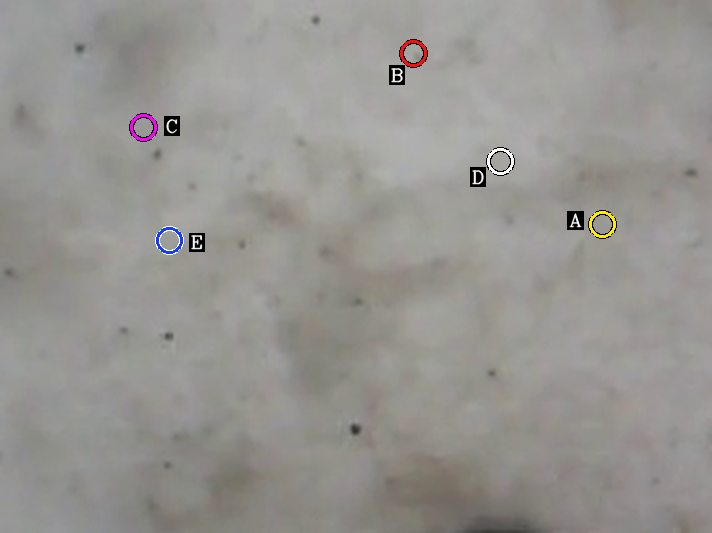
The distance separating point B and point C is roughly 3.0 centimeters.
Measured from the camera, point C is 13.9 centimeters away.
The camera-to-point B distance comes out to 14.0 centimeters.
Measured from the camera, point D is 13.9 centimeters away.
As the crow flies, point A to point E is 4.7 centimeters.
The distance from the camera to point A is 13.9 centimeters.
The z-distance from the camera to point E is 13.8 centimeters.
